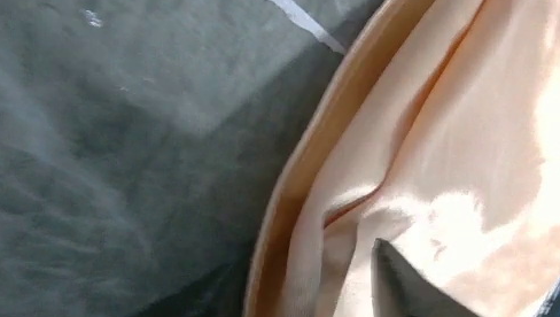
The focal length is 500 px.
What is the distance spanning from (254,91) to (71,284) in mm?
64

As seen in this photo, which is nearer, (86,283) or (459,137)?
(86,283)

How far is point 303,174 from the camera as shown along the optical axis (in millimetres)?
145

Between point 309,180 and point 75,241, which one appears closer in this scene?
point 75,241

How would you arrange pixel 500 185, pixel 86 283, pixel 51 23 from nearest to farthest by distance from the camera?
pixel 51 23 < pixel 86 283 < pixel 500 185

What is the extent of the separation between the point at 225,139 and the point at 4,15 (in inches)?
2.16

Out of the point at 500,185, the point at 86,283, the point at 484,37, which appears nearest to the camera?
the point at 86,283

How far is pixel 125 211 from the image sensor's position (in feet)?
0.396

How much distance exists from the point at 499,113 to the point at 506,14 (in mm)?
44

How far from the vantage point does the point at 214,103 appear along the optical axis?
126 mm

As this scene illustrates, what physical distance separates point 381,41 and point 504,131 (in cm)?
9.0

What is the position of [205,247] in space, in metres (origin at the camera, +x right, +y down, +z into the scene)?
(-0.020, 0.025, 0.140)

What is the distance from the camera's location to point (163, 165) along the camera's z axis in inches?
4.83

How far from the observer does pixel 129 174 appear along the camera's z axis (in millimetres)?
118

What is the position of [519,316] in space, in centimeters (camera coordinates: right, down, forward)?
(14.1, 9.3, 27.2)

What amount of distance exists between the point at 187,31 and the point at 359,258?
0.305ft

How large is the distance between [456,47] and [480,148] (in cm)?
5.4

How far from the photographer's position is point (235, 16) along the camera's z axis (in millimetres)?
121

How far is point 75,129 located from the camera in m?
0.107

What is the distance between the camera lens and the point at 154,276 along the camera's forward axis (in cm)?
13.2

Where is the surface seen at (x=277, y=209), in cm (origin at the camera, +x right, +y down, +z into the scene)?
(0.0, 1.5, 14.2)

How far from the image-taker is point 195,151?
127mm

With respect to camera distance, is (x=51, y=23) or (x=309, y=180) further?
(x=309, y=180)
